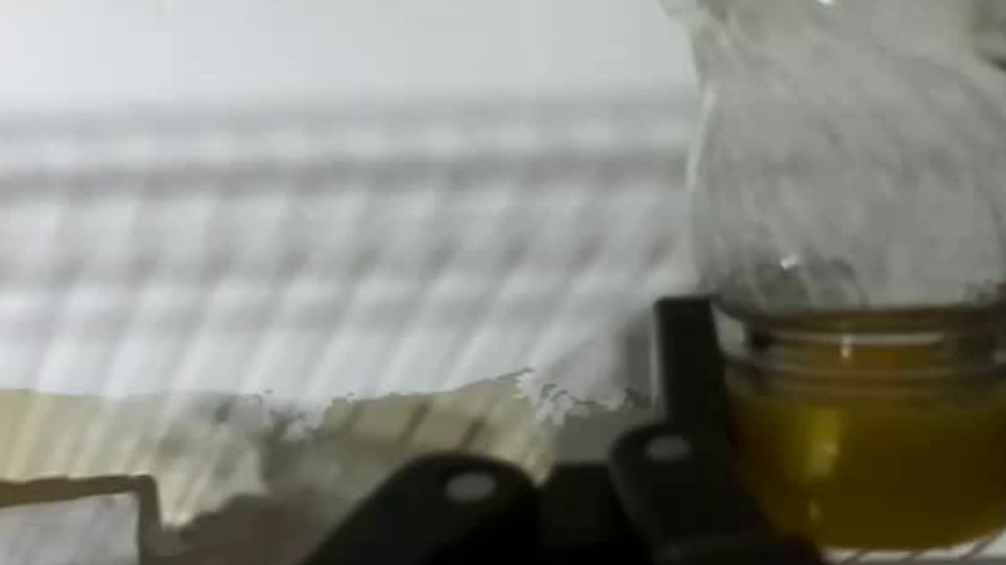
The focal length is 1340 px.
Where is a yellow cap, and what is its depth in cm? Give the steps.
Position in the image: (875, 462)
Edges: (871, 551), (875, 311)
Size in the image = sqrt((875 - 871)^2 + (551 - 311)^2) = 240 px
True size ≈ 2.7 cm
Distance = focal length * true size / size in the image = 1340 * 2.7 / 240 = 15.1 cm
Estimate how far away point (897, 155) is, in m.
0.153
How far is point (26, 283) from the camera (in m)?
0.601
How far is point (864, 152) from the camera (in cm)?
15.4
